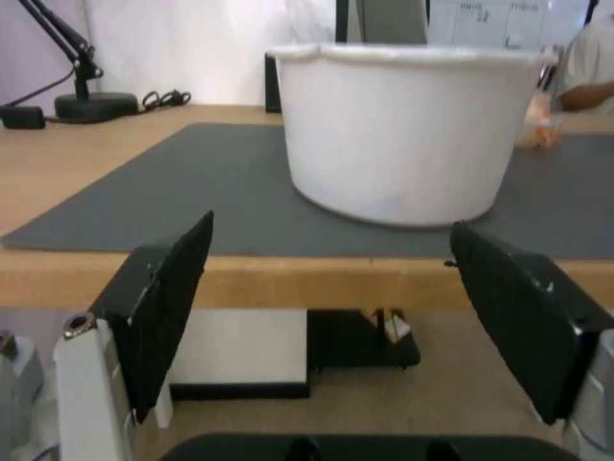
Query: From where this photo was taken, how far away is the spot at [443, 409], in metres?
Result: About 1.087 meters from the camera.
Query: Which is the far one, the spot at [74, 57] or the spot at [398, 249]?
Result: The spot at [74, 57], it's more distant.
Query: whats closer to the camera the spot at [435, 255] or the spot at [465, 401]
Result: Should be the spot at [435, 255].
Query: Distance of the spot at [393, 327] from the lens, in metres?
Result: That's 1.215 meters.
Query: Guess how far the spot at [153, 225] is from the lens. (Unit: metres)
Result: I'd say 0.252 meters.
